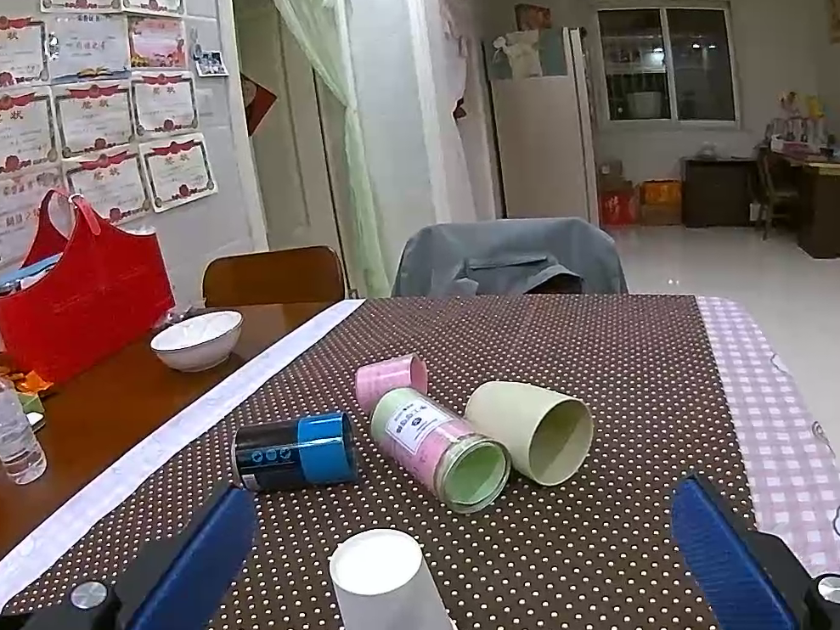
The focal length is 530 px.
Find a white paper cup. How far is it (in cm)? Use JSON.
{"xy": [400, 629], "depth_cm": 25.5}
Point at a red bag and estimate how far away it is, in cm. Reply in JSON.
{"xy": [108, 288], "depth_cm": 92.7}
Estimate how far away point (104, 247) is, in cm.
90.7
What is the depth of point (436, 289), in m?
1.19
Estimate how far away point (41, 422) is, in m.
0.65
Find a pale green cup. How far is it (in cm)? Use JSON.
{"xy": [527, 434], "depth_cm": 41.4}
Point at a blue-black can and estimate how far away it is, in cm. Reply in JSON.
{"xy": [311, 449], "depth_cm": 44.7}
